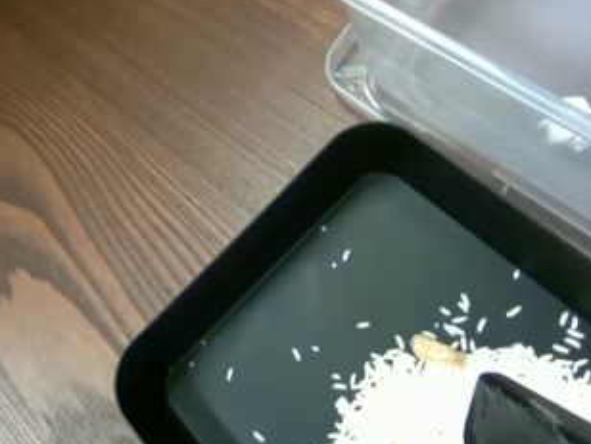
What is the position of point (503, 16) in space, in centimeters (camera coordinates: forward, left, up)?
(35.7, -10.9, 11.1)

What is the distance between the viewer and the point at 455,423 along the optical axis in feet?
0.97

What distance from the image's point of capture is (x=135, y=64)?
400 mm

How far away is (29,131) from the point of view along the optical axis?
0.40 meters

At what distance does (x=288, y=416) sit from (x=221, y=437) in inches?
1.39

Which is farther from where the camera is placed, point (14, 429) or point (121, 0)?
point (121, 0)

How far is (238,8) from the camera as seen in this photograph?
0.40 metres

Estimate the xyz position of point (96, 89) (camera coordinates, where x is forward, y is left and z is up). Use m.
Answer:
(0.400, 0.134, 0.089)

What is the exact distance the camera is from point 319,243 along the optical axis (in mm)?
334

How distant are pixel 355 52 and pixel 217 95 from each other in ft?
0.28

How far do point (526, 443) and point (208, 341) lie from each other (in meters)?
0.25

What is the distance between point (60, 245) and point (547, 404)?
33.0cm

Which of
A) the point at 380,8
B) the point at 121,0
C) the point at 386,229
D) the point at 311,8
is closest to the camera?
the point at 380,8

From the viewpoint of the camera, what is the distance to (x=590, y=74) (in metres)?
0.34

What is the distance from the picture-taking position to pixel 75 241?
36.6 centimetres

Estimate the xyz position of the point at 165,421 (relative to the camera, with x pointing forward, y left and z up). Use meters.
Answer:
(0.311, 0.066, -0.100)

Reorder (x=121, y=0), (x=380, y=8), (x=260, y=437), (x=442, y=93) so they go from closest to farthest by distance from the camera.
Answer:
(x=380, y=8) < (x=442, y=93) < (x=260, y=437) < (x=121, y=0)

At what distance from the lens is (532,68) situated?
0.34 meters

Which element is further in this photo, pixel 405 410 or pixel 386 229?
pixel 386 229

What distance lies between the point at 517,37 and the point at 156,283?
0.23m

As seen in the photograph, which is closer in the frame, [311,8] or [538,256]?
[538,256]

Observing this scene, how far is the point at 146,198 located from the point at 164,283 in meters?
0.05

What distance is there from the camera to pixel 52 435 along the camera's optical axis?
33.1 centimetres
